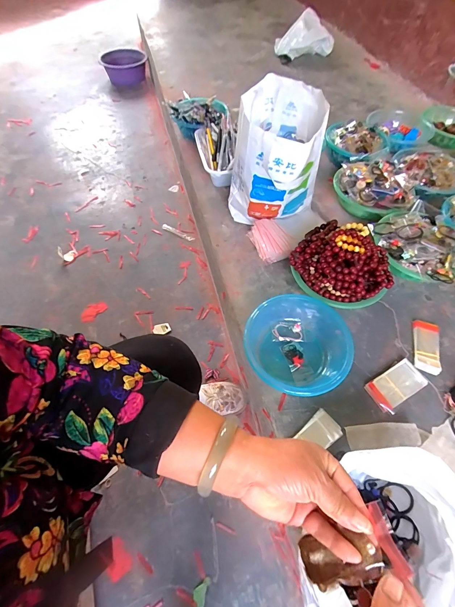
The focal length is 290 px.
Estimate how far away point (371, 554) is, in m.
0.238
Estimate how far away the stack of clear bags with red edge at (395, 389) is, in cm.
62.3
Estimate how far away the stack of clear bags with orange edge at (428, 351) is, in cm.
67.1
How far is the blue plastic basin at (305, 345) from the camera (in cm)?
64.1
